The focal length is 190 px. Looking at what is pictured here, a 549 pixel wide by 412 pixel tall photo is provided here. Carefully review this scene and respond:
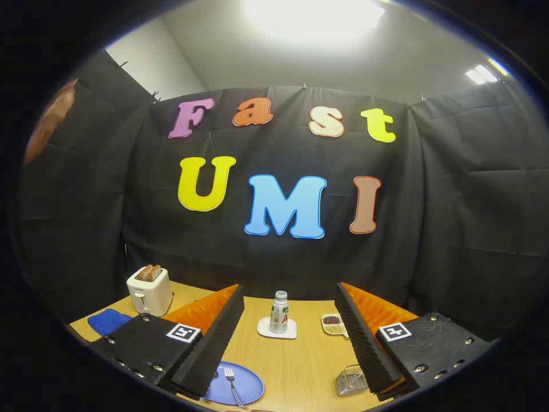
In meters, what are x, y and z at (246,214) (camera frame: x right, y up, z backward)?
(-0.130, -0.046, -0.865)

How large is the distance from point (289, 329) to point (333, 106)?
1201 millimetres

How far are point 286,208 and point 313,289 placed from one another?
0.472 m

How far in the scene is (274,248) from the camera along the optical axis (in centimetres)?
84.3

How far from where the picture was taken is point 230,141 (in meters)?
0.893

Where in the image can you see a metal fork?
(230,379)

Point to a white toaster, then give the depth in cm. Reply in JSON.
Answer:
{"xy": [150, 290], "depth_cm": 49.8}

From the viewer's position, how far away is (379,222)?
2.569 feet

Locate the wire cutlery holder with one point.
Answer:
(351, 380)

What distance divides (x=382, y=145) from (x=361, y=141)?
0.377 ft

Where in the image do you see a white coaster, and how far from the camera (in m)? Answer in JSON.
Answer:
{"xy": [290, 333], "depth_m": 0.518}

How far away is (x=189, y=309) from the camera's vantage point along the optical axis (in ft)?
0.311

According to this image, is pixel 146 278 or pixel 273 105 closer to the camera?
pixel 146 278

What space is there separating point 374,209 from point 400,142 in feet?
1.475

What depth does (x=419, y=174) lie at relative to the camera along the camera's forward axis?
706 millimetres

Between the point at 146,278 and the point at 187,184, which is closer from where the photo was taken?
the point at 146,278

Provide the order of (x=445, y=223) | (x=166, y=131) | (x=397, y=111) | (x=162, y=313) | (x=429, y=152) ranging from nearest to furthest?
1. (x=162, y=313)
2. (x=445, y=223)
3. (x=429, y=152)
4. (x=397, y=111)
5. (x=166, y=131)

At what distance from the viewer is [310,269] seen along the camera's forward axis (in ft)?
2.688

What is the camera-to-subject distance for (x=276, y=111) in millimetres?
869

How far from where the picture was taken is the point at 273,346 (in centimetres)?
44.8

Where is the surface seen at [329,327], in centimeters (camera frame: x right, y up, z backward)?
(19.3, -52.1, -54.2)

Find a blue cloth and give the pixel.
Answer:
(108, 321)
